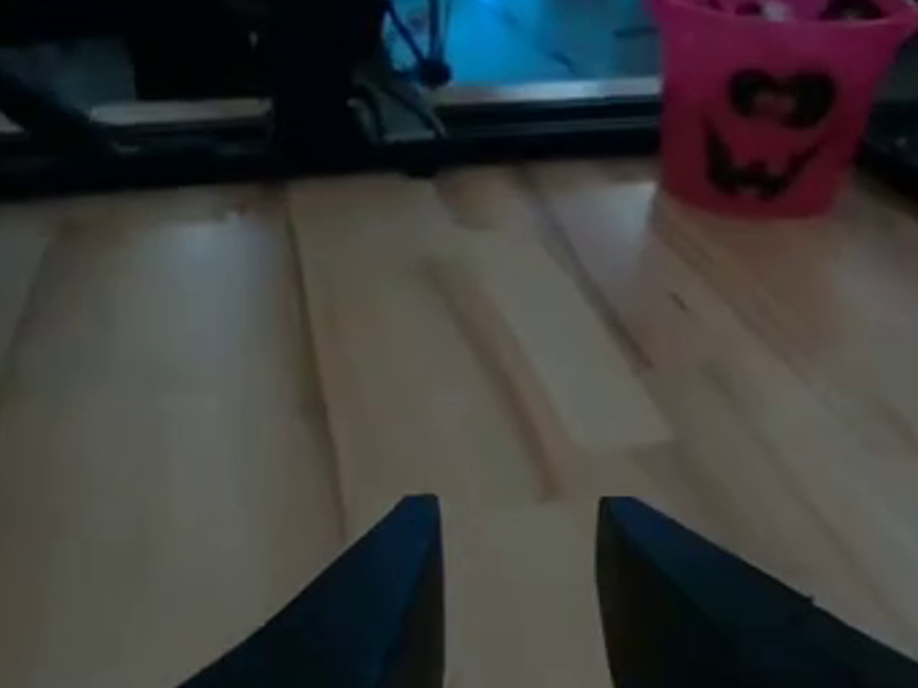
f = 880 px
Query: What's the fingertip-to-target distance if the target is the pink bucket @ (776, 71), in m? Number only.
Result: 0.448
